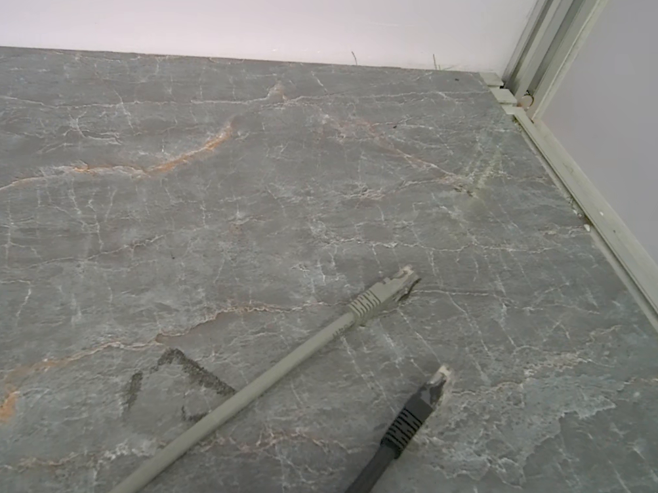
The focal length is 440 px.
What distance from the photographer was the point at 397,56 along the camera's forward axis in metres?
0.448

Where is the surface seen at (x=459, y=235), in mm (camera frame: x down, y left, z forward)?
(-5, -72, 276)

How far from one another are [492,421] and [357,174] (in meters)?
0.160

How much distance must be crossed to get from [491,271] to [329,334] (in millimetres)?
106

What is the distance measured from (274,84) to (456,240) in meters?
0.190

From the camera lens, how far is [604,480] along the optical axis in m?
0.189

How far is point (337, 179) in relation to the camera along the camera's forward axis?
0.291 metres

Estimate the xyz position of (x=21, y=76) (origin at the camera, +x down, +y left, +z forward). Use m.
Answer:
(-0.124, 0.236, 0.313)

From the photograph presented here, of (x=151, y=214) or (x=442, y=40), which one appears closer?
(x=151, y=214)

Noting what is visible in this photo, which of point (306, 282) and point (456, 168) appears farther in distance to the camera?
point (456, 168)

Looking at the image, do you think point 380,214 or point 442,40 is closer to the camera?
point 380,214

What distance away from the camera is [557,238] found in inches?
11.37

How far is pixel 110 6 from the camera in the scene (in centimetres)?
36.2

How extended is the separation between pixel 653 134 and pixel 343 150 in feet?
0.700

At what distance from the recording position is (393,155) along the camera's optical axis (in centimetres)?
32.2

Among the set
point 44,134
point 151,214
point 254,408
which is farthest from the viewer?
point 44,134

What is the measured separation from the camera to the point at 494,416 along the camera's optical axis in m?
0.199

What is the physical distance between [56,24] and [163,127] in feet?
0.555

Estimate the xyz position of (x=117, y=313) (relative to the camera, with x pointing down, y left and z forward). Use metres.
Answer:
(0.029, 0.100, 0.192)

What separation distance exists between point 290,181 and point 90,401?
171 mm

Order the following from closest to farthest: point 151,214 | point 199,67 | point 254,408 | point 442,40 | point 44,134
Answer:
point 254,408 → point 151,214 → point 44,134 → point 199,67 → point 442,40

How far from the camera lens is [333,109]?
350mm

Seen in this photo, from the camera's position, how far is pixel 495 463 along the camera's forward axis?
0.605 feet
